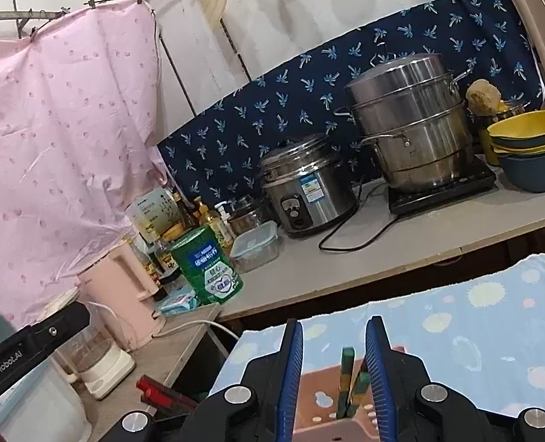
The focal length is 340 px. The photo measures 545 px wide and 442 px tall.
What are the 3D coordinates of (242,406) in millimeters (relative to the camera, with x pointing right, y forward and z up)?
(-8, 71, -43)

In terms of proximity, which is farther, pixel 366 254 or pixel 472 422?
pixel 366 254

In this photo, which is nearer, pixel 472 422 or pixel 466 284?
pixel 472 422

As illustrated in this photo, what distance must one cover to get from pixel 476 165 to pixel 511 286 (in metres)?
0.449

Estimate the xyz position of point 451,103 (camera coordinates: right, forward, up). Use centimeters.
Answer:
(40.9, 69.5, 28.8)

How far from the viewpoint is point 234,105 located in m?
1.210

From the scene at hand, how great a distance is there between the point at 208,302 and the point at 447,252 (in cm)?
58.9

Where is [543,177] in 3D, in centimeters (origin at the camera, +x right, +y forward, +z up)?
(56.5, 55.5, 10.6)

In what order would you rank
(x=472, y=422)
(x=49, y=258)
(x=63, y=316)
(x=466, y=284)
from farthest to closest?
1. (x=49, y=258)
2. (x=466, y=284)
3. (x=63, y=316)
4. (x=472, y=422)

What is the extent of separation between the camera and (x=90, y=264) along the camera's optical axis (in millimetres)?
742

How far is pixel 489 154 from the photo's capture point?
0.807 meters

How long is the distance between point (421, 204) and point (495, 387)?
0.541m

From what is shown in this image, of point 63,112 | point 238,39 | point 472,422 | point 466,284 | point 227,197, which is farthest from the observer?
point 227,197

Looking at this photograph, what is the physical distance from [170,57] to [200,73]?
17.4 centimetres

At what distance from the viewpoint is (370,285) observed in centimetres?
66.4

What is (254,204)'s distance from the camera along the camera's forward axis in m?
1.226

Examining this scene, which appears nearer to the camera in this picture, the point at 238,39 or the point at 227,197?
the point at 238,39

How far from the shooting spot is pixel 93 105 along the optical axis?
1074 millimetres

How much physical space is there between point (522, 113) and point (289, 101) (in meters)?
0.754

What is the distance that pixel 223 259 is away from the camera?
0.864 m

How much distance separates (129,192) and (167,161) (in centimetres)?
23.6

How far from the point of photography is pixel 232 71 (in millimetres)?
1270

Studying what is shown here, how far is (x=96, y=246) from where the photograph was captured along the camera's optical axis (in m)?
0.992
